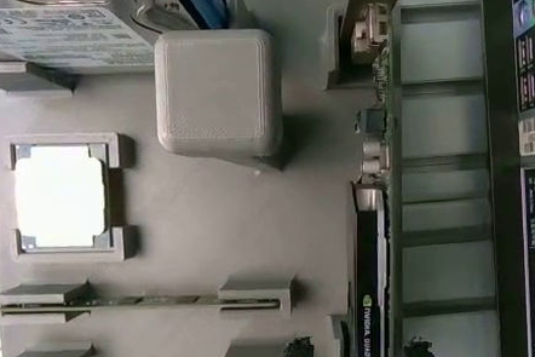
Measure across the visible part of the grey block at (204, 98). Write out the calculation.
Real span ≈ 2.9 cm
Edge pixels: (157, 100), (280, 95)
Span in pixels = √((280 − 157)² + (100 − 95)²) = 123 px
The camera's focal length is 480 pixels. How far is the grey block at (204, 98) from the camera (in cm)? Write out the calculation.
Depth = focal length × real span ÷ span in pixels = 480 × 2.9 ÷ 123 = 11.3 cm
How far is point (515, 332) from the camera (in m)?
0.252
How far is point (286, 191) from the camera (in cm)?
25.3
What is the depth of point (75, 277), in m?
0.251
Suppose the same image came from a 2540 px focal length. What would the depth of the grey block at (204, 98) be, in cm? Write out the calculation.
Depth = focal length × real span ÷ span in pixels = 2540 × 2.9 ÷ 123 = 59.9 cm
